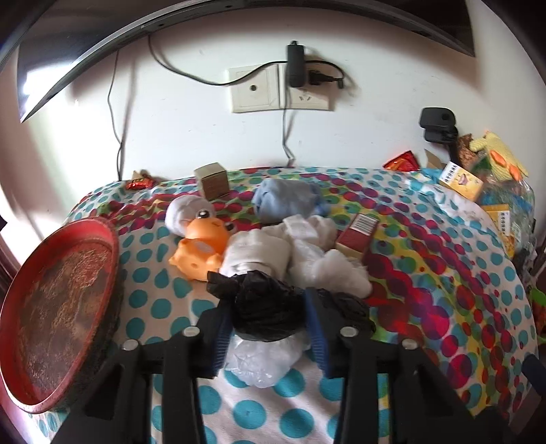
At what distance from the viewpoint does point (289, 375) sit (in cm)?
13.4

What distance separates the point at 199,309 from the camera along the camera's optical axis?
7.04 inches

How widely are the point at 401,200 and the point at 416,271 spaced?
6.09 inches

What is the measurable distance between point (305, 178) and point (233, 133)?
15.9cm

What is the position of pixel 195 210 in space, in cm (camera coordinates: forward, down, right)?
(24.2, -3.0, -9.0)

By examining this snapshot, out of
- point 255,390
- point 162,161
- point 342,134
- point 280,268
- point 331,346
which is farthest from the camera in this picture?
point 162,161

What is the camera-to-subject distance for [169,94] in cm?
29.0

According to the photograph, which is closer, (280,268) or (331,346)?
(331,346)

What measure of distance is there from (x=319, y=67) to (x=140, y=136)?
37.0 cm

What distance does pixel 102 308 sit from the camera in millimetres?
136

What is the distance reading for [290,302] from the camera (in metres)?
0.110

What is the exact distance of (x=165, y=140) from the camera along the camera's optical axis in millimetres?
354

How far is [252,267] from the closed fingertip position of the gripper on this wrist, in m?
0.031

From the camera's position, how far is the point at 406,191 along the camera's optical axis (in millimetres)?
320

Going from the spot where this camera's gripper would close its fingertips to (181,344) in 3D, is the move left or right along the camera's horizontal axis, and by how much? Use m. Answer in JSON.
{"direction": "left", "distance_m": 0.033}

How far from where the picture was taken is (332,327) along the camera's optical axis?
0.078 metres

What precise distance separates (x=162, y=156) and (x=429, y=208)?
514 millimetres

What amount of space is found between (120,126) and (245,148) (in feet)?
0.937

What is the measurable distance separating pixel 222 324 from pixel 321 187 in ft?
0.968

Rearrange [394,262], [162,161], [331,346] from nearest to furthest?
[331,346] < [394,262] < [162,161]

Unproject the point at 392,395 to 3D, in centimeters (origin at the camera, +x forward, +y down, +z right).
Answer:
(4.8, 5.7, 4.4)

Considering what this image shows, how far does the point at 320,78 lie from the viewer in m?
0.263

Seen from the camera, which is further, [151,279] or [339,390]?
[151,279]

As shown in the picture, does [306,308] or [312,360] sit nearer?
[306,308]

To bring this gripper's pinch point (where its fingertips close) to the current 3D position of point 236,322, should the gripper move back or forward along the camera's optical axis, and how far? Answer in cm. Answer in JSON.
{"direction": "back", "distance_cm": 2.6}

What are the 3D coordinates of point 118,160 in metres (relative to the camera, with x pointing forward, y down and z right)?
(0.368, -0.172, -0.346)

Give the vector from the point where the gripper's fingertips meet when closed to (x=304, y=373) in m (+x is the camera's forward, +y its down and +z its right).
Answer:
(0.004, 0.070, 0.027)
